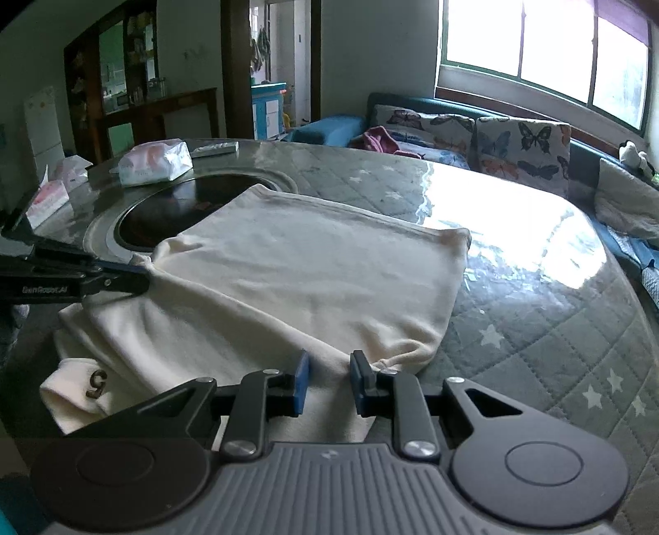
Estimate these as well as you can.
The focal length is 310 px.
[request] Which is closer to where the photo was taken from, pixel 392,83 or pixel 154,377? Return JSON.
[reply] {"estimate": "pixel 154,377"}
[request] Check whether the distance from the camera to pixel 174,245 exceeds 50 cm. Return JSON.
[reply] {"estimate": false}
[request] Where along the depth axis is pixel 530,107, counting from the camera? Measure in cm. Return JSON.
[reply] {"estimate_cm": 169}
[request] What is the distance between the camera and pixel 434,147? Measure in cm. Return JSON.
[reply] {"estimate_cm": 151}
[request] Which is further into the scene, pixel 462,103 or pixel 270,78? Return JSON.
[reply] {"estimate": "pixel 270,78"}
